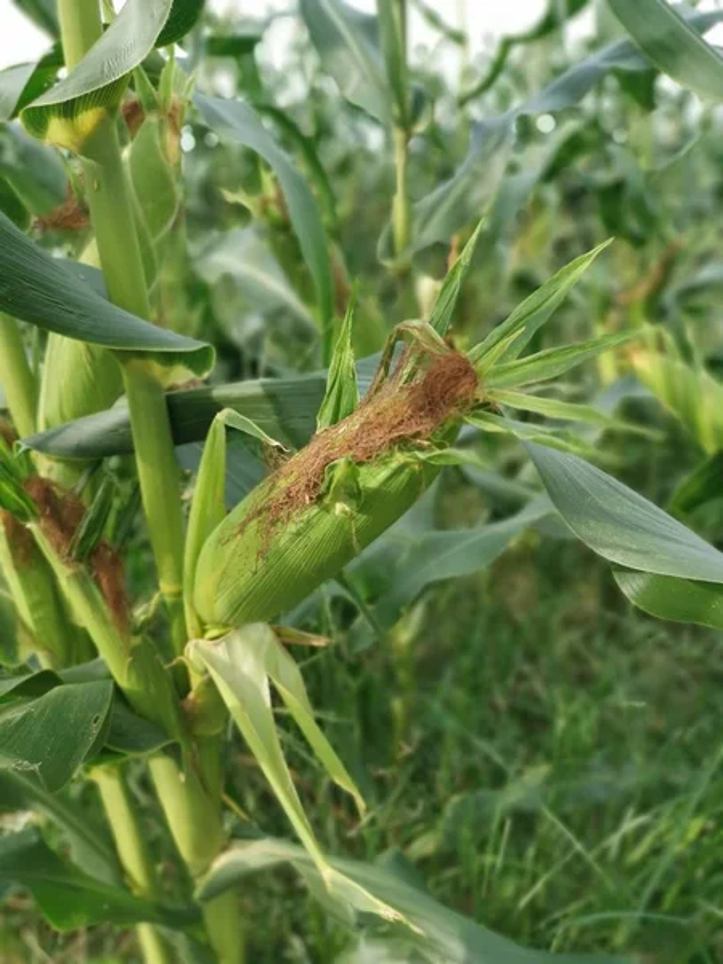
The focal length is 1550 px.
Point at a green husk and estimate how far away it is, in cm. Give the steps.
Pixel: (336, 492)
Endpoints: (201, 620), (465, 360)
Apparent size = √((465 - 201)² + (620 - 360)²) = 371 px
Physical size ≈ 18.4 cm
Depth = focal length · physical size / apparent size = 1550 · 18.4 / 371 = 76.9 cm
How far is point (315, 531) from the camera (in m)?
0.778
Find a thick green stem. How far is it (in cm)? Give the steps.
Pixel: (138, 373)
Endpoints: (100, 127), (182, 648)
Apparent size = √((182 - 100)² + (648 - 127)²) = 527 px
Physical size ≈ 29.6 cm
Depth = focal length · physical size / apparent size = 1550 · 29.6 / 527 = 87.1 cm
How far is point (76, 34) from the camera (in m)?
0.837
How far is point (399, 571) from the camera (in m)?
1.119
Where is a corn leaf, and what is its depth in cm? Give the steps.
Pixel: (196, 418)
Endpoints: (26, 444), (322, 396)
Apparent size = √((322 - 26)² + (444 - 396)²) = 300 px
Physical size ≈ 17.1 cm
Depth = focal length · physical size / apparent size = 1550 · 17.1 / 300 = 88.4 cm
